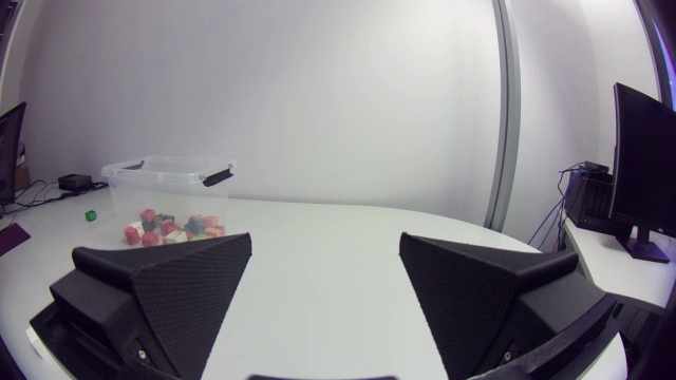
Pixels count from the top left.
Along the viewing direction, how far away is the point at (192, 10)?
65.2 centimetres
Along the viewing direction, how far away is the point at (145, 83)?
70.6 centimetres
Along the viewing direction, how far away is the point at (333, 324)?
28.2 centimetres
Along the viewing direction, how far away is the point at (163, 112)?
73.8 centimetres
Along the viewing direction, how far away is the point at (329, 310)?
31.0 centimetres
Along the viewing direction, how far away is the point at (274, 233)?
55.5 centimetres
